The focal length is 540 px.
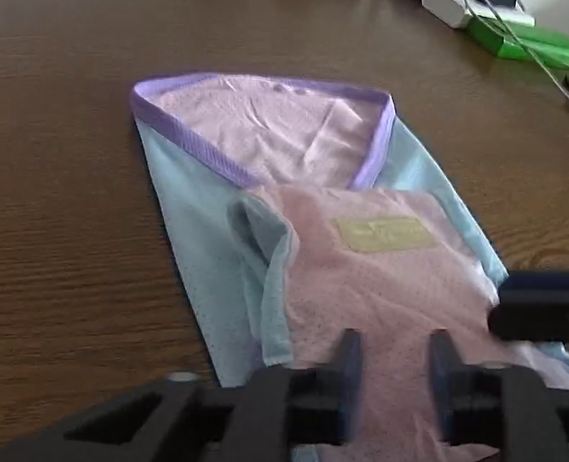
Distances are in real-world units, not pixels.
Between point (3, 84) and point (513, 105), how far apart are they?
15.99 inches

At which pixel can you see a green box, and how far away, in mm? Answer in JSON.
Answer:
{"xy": [534, 47], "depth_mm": 529}

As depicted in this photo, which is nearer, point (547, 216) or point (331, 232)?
point (331, 232)

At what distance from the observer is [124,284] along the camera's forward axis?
20.8 centimetres

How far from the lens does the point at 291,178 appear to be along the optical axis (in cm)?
28.2

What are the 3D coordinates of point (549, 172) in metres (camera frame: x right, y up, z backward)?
(0.195, 0.043, -0.362)

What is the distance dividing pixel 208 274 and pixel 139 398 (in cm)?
13.0

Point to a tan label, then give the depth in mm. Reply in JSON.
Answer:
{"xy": [383, 234], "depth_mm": 216}

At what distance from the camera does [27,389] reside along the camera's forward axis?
6.50 inches

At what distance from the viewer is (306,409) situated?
0.098 metres

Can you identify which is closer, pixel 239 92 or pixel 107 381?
pixel 107 381

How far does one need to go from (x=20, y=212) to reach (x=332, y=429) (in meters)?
0.182

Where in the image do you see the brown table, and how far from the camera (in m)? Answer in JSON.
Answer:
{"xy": [1, 155], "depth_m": 0.242}

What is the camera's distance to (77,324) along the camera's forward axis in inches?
7.47

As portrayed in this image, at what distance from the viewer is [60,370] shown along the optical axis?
0.174 metres

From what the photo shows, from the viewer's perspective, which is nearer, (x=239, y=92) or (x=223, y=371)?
(x=223, y=371)

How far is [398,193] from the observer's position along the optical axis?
0.812ft

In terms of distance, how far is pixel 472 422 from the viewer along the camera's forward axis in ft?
0.321

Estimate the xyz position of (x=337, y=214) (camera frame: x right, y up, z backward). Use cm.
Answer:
(2.1, 0.7, -21.9)

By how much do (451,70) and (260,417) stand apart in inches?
17.39
